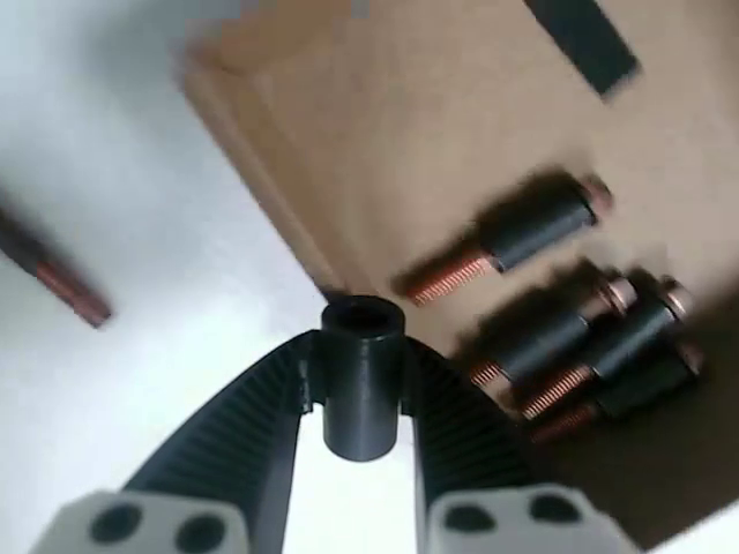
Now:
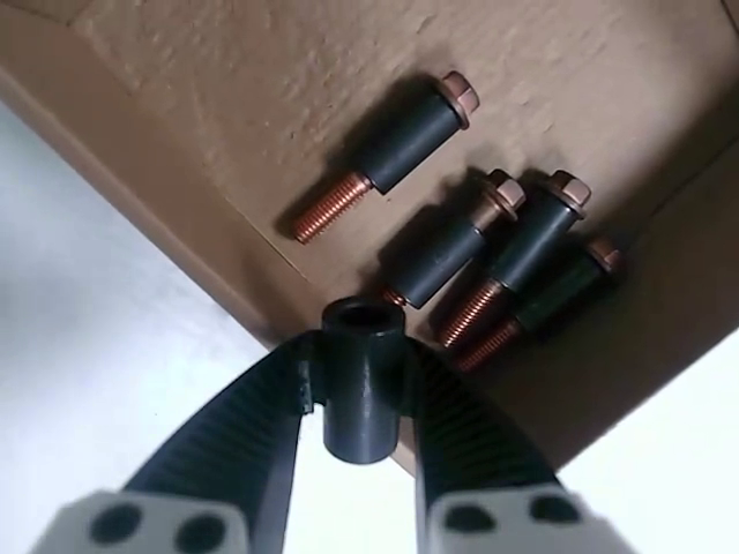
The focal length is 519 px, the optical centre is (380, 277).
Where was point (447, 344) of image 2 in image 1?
[528, 415]
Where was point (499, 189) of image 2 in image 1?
[611, 286]
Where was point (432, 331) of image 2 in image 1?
[514, 400]
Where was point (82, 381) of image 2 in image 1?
[184, 397]
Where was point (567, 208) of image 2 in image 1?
[669, 311]
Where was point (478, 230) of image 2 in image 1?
[585, 320]
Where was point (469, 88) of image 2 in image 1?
[606, 191]
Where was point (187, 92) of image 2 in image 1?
[340, 153]
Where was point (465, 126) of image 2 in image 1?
[595, 223]
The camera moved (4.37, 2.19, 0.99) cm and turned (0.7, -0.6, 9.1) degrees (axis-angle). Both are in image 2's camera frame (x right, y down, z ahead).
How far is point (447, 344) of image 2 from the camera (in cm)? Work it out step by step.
In image 1: (528, 415)
Lens distortion: small
Without the rotation = (528, 415) rotated by (-0.7, 0.6, -9.1) degrees = (555, 396)
Parallax in x = 555 - 447 = 108 px
Pixels from centre = 555 - 380 = 175 px
Depth = (focal length × move right - pixels from centre × move ahead) / parallax = (519 × 4.37 - 175 × 0.99) / 108 = (2268.03 - 173.25) / 108 = 2094.78 / 108 = 19.4 cm
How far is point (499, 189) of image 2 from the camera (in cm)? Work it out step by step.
In image 1: (611, 286)
Lens distortion: small
Without the rotation = (611, 286) rotated by (-0.7, 0.6, -9.1) degrees = (616, 255)
Parallax in x = 616 - 499 = 117 px
Pixels from centre = 616 - 380 = 236 px
Depth = (focal length × move right - pixels from centre × move ahead) / parallax = (519 × 4.37 - 236 × 0.99) / 117 = (2268.03 - 233.64) / 117 = 2034.39 / 117 = 17.4 cm
